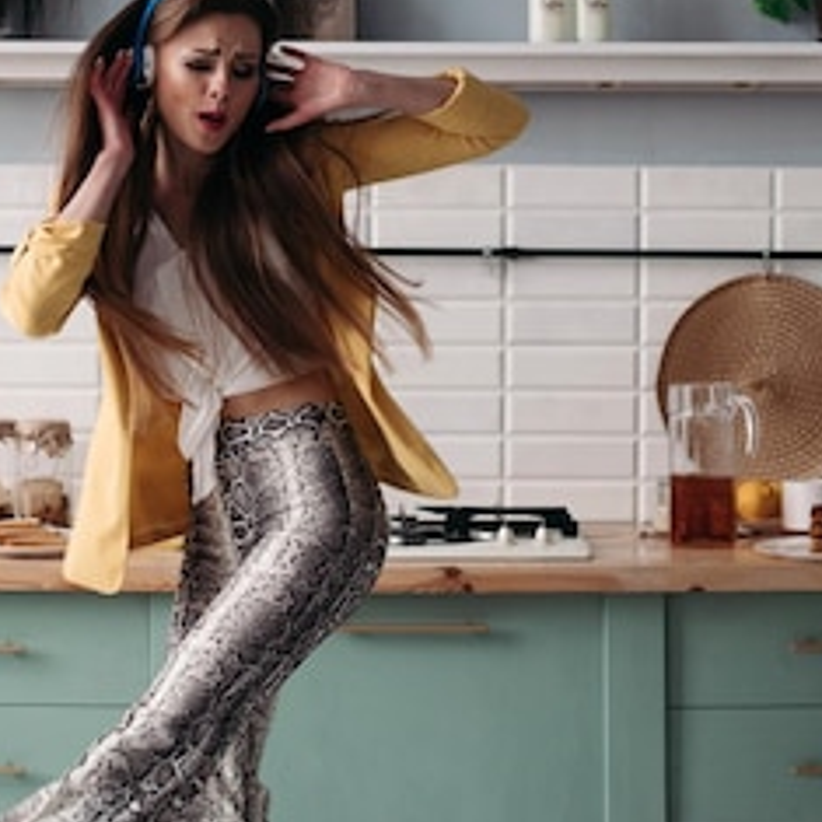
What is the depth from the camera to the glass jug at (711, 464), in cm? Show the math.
Edges: (711, 381), (714, 546)
Real span across the line of sight: about 27.2 cm
Span in the image = sqrt((714 - 711)^2 + (546 - 381)^2) = 165 px
Focal length: about 2580 px
Distance from the camera = focal length * real span / span in the image = 2580 * 27.2 / 165 = 425.3 cm
